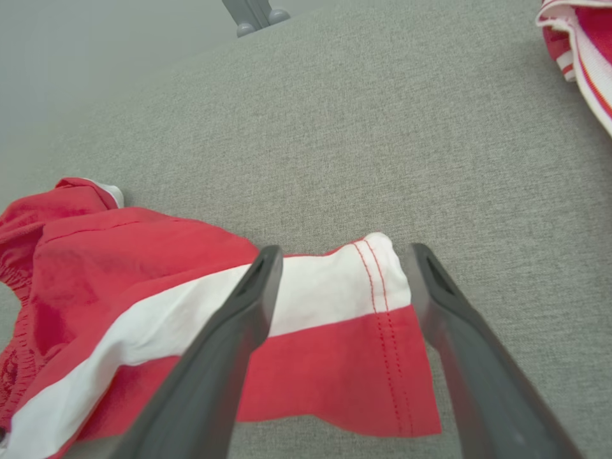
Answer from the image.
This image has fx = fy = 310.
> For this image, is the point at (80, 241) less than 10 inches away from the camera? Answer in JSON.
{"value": true}
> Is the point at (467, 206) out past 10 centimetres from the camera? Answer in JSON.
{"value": true}
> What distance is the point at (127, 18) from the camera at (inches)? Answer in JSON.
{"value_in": 23.7}
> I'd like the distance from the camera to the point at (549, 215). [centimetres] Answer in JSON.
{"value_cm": 14.7}
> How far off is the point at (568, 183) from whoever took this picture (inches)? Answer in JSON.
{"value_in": 5.9}
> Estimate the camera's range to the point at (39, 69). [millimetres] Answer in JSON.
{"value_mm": 702}
